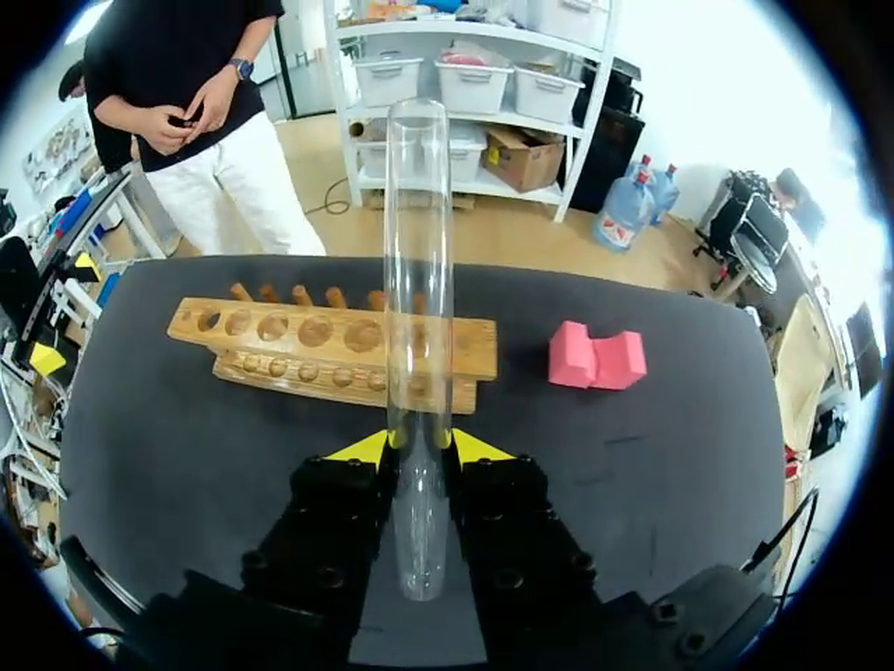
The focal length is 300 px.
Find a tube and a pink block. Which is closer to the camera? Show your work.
Tube: pixel (416, 185), depth ≈ 8.4 cm
Pink block: pixel (573, 359), depth ≈ 21.3 cm
Comparison: 8.4 < 21.3
Closer to the camera: tube
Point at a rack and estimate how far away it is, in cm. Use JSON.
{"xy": [548, 195], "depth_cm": 138.7}
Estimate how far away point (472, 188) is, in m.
1.382
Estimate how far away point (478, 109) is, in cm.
98.3
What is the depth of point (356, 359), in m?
0.158
